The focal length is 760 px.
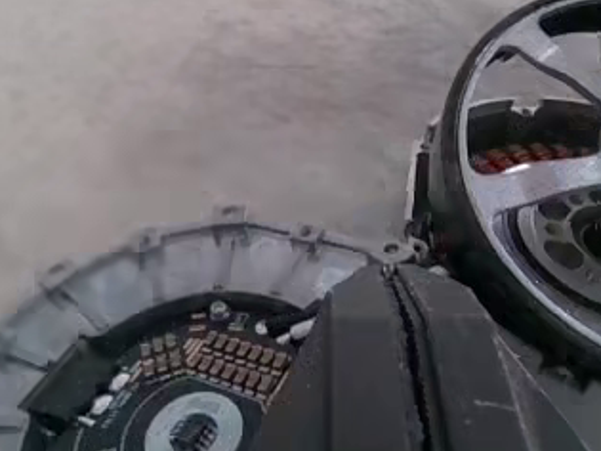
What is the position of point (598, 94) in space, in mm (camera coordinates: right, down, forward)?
(57, -25, 143)

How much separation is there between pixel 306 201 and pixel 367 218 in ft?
0.059

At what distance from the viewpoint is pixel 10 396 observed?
131 millimetres

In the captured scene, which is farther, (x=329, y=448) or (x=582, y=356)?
(x=582, y=356)

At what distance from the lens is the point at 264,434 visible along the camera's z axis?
0.071m

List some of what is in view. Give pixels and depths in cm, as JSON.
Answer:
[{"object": "lid", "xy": [0, 421], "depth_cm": 12.6}]

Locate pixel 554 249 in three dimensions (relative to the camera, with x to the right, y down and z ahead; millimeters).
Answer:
(48, 4, 139)

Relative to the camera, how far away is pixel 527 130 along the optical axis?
0.524 feet

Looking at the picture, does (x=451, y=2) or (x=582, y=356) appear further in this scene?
(x=451, y=2)

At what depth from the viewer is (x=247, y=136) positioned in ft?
0.783

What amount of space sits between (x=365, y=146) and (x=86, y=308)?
122mm

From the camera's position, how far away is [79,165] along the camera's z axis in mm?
224

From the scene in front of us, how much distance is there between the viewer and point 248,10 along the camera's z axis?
301 mm

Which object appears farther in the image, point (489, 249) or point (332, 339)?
point (489, 249)

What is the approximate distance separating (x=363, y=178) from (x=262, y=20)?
10.2cm

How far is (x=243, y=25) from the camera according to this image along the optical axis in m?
0.292

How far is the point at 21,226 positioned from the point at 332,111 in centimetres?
10.6

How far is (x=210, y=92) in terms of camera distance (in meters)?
0.256
